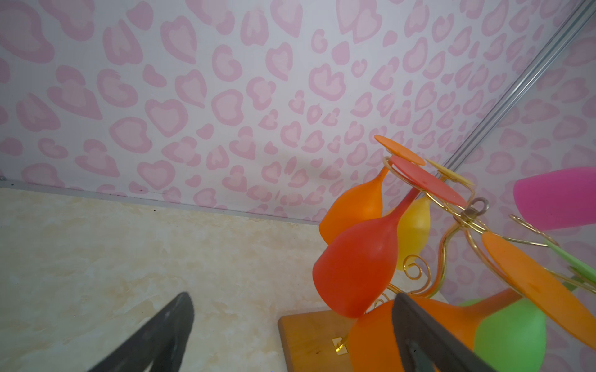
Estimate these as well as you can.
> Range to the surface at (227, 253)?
45.5 cm
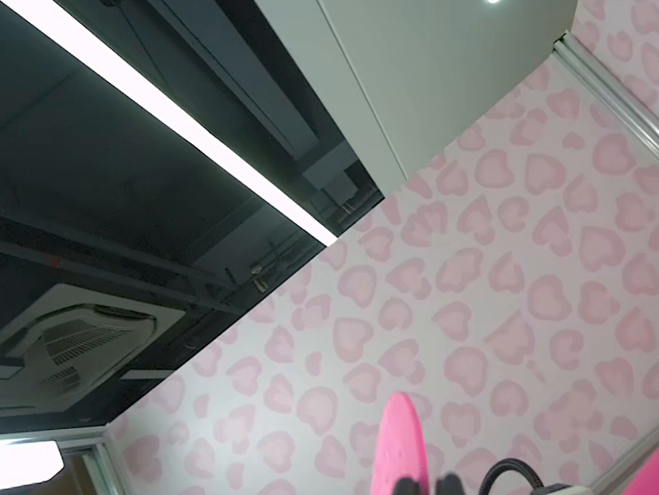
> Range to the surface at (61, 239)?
267.0 cm
